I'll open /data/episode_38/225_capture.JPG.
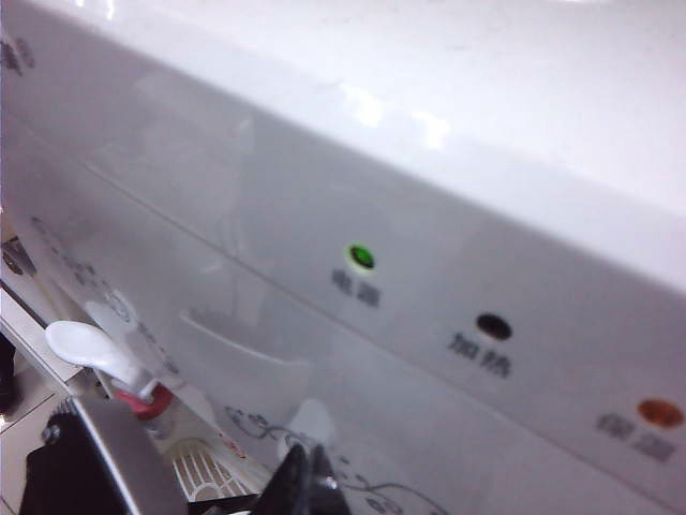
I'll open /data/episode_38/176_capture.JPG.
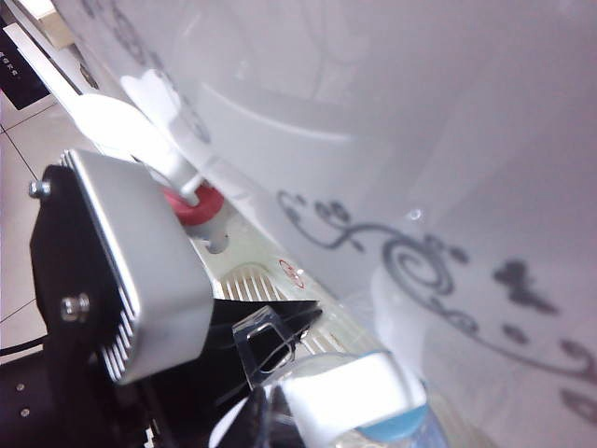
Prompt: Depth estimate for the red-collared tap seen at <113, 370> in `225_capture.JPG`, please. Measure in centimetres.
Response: approx. 22.5 centimetres

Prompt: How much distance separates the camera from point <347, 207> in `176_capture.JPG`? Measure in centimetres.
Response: approx. 6.9 centimetres

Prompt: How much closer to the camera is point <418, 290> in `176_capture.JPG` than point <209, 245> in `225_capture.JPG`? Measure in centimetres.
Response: 4.6 centimetres

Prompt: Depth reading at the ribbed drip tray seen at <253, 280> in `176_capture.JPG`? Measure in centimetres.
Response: approx. 35.1 centimetres

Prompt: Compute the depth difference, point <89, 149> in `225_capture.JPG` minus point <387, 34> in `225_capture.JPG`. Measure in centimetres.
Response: approx. 3.7 centimetres

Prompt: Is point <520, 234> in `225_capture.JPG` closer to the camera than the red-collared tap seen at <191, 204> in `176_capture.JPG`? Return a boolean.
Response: true

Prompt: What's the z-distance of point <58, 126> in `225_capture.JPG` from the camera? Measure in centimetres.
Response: approx. 12.8 centimetres

